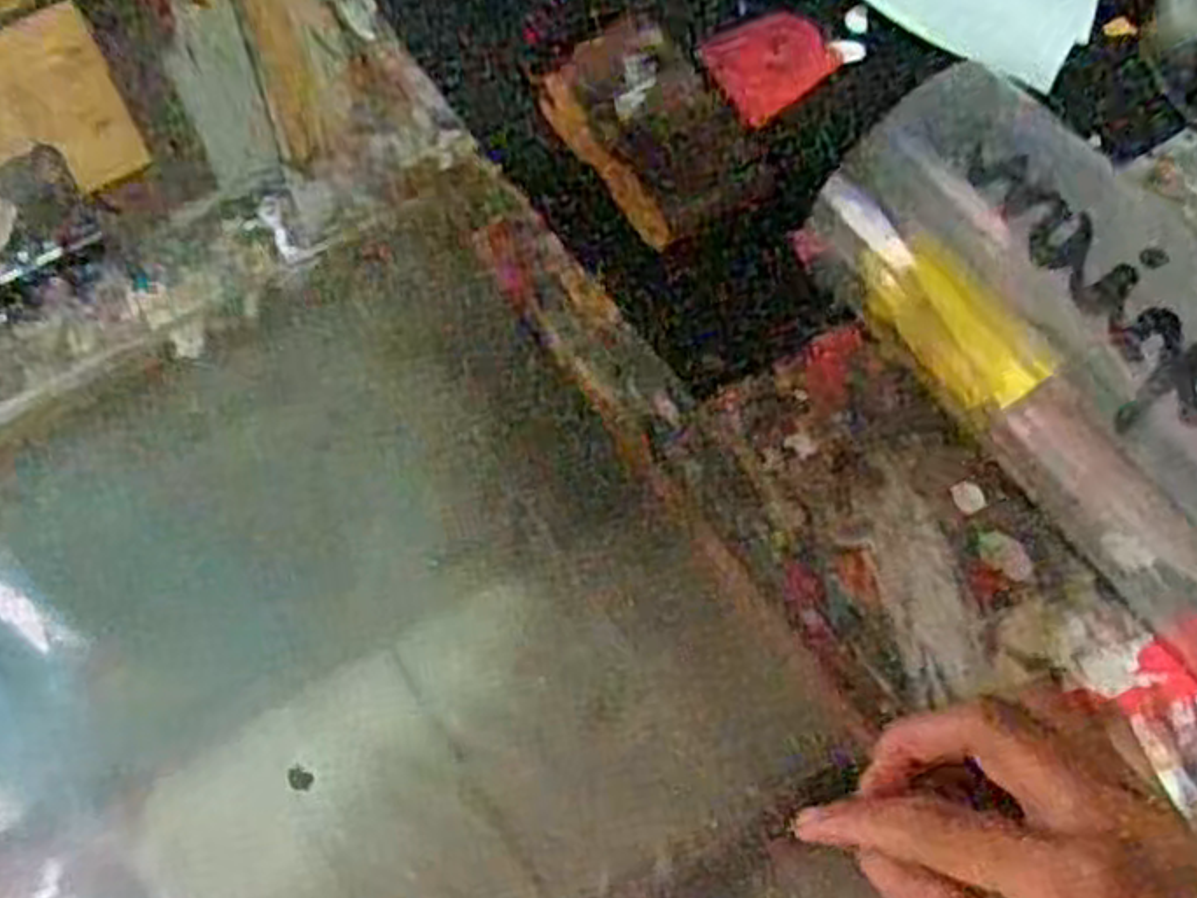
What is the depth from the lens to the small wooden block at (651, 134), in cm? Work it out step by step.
Edges: (578, 43), (722, 221)
Real size across the line of sight ≈ 8.7 cm
Size in the image = √((722 − 578)² + (221 − 43)²) = 229 px
Focal length ≈ 1270 px
Depth = focal length × real size ÷ size in the image = 1270 × 8.7 ÷ 229 = 48.2 cm
